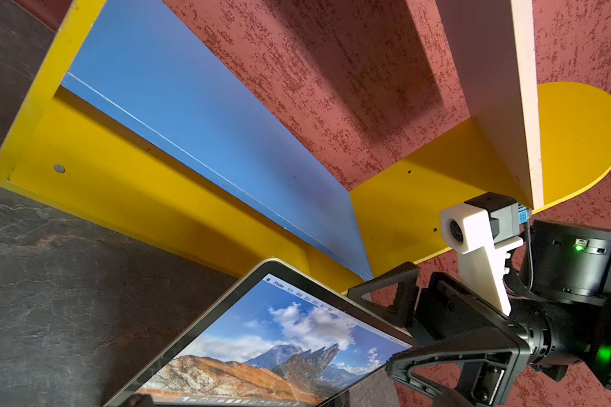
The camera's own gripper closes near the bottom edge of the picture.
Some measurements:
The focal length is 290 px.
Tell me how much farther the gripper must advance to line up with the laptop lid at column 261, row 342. Roughly 138 millimetres.
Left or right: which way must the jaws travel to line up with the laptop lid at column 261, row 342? Left.
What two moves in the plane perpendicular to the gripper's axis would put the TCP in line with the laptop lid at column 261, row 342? Left by 28 millimetres, down by 112 millimetres.
